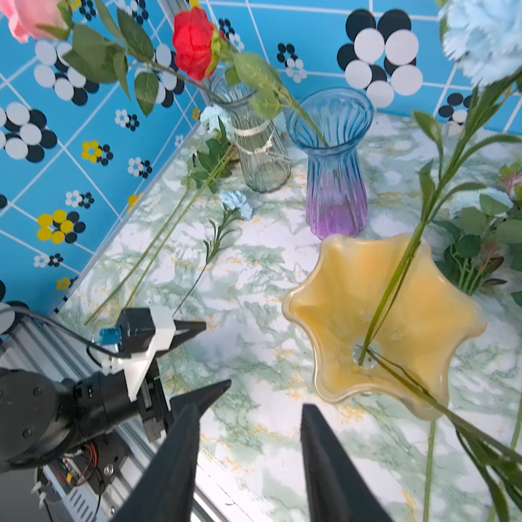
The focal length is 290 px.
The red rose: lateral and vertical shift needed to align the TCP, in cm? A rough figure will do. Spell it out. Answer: left: seven centimetres, up: sixteen centimetres
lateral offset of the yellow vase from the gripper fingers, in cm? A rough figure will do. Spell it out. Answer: right: sixteen centimetres
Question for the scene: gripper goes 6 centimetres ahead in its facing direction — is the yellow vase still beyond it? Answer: yes
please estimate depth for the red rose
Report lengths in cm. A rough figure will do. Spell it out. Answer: thirty-seven centimetres
